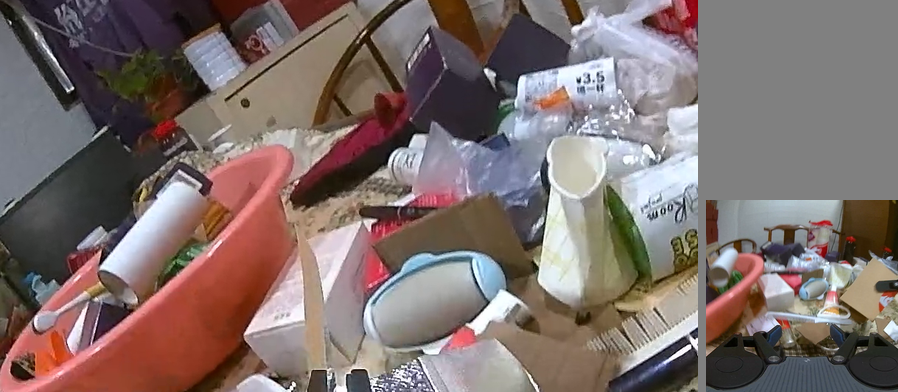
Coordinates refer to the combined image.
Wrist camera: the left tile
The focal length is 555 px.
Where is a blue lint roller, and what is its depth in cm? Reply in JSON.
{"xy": [426, 303], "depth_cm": 30.4}
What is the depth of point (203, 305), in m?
0.39
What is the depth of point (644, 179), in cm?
24.6
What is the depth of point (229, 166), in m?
0.60
